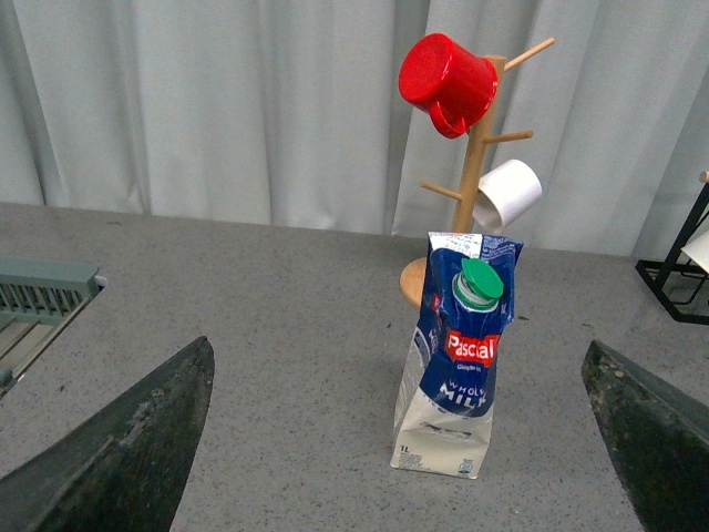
I'm aiming for the red cup: left or right from here? -> right
I'm aiming for the milk: left or right from here? -> right
Along the approach direction, how far must the gripper still advance to reach the milk? A rough figure will do. -> 5 in
How far forward is the red cup, measured from the fingertips along where the gripper points? A rough figure will do. -> 14 in
